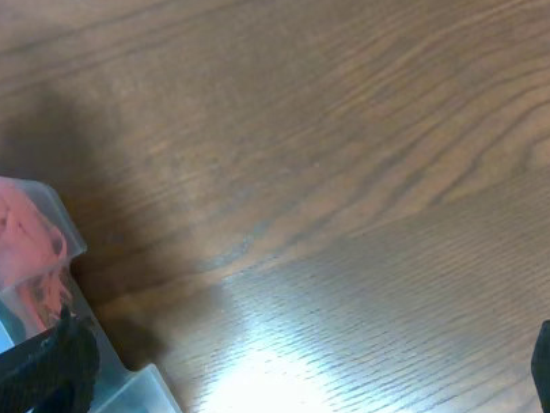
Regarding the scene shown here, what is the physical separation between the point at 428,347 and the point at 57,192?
31.1 cm

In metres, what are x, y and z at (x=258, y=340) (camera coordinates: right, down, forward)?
(-0.011, 0.103, 0.347)

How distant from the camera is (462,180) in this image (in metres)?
0.320

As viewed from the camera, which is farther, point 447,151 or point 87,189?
point 87,189

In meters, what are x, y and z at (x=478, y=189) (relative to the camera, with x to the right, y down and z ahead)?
(0.154, -0.013, 0.319)

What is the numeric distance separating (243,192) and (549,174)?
0.231m

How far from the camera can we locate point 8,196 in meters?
0.294

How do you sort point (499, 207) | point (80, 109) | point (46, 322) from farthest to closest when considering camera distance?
1. point (80, 109)
2. point (499, 207)
3. point (46, 322)

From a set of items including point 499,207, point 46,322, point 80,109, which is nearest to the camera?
point 46,322

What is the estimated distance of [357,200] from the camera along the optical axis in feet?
1.084

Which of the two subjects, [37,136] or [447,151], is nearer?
[447,151]

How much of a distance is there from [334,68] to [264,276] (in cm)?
16.7

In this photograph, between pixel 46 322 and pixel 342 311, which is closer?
pixel 46 322

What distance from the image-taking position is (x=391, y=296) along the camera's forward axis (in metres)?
0.332

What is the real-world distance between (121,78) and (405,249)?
25.3 centimetres

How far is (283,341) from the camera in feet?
1.131

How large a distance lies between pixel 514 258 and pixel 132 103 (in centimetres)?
31.4

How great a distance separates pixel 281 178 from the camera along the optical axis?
336mm

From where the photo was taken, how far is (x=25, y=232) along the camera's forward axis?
11.46 inches

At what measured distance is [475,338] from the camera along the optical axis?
12.88 inches

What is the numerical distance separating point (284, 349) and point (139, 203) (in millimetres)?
159

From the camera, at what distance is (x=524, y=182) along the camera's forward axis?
314 mm

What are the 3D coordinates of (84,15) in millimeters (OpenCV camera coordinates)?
(-144, -146, 344)
